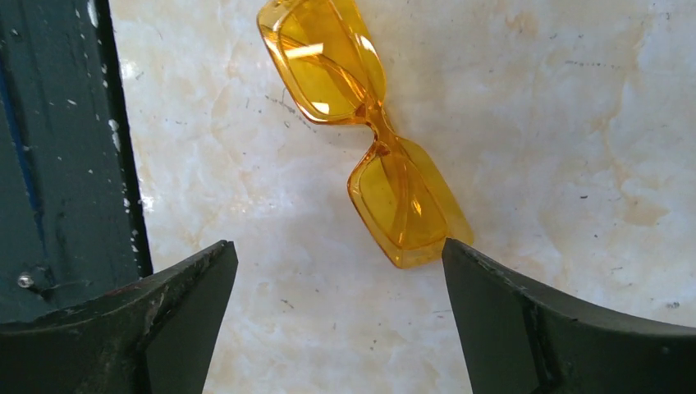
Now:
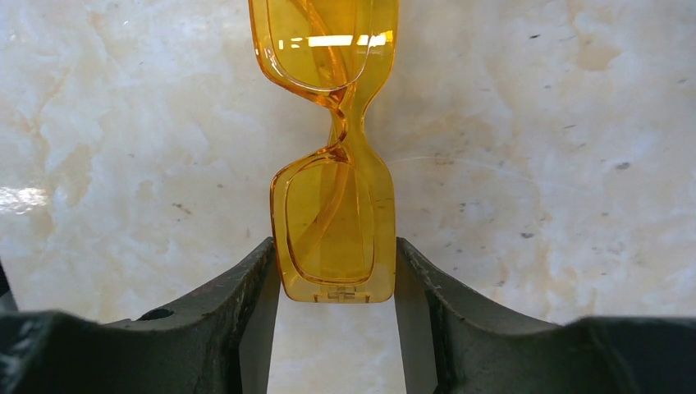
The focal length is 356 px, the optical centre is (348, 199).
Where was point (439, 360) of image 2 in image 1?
on the gripper
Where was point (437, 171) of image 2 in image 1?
hidden
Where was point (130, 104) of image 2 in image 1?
[259, 230]
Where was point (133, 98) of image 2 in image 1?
[261, 226]
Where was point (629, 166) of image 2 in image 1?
[685, 305]
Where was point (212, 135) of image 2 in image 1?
[315, 254]
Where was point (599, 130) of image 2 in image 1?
[651, 272]
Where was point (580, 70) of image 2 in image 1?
[632, 223]
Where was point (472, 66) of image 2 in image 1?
[529, 216]
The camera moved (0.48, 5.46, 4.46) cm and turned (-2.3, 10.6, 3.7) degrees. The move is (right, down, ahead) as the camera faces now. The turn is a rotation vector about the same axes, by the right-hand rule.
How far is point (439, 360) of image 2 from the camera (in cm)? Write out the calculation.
In image 1: it moves with the camera, so can't triangulate
Depth ≈ 7.2 cm
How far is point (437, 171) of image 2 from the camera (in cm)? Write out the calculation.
In image 1: hidden, so can't triangulate
Depth ≈ 16.9 cm
